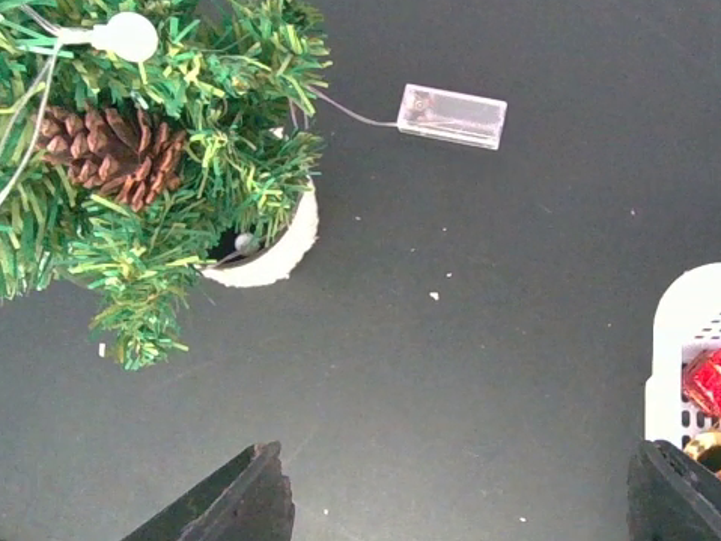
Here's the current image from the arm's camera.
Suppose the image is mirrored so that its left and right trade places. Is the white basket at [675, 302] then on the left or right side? Left.
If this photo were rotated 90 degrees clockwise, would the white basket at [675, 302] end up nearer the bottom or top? Bottom.
